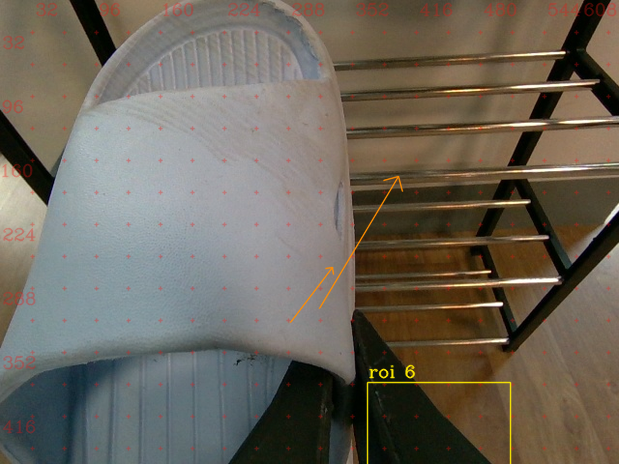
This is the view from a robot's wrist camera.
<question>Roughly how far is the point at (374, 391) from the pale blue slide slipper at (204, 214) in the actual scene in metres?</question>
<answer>0.047 meters</answer>
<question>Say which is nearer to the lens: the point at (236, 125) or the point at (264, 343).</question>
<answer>the point at (264, 343)</answer>
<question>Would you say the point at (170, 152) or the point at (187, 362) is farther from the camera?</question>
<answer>the point at (187, 362)</answer>
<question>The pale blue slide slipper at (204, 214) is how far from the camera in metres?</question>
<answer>0.078 meters</answer>
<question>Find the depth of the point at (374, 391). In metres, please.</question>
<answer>0.069 meters</answer>
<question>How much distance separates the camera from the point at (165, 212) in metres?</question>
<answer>0.078 meters</answer>
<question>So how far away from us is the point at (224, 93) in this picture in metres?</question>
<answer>0.092 meters</answer>
